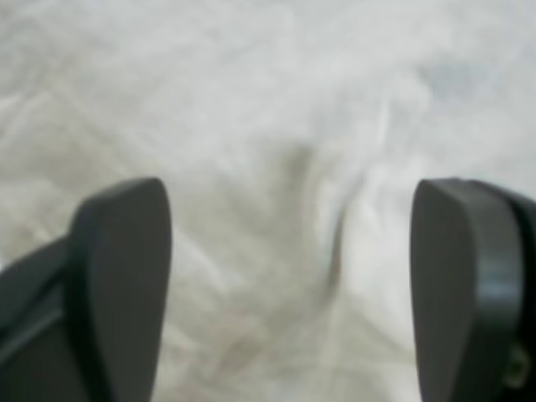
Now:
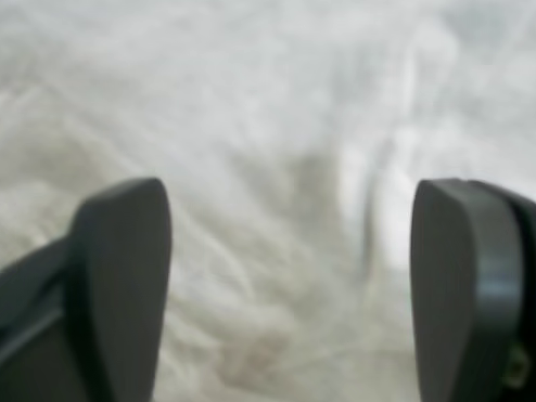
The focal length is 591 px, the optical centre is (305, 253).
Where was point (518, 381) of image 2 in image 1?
on the gripper
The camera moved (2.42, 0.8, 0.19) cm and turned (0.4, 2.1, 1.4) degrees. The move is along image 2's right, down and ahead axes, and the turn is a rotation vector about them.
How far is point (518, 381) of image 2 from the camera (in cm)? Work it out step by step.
In image 1: it moves with the camera, so can't triangulate
Depth by eye ≈ 8.8 cm
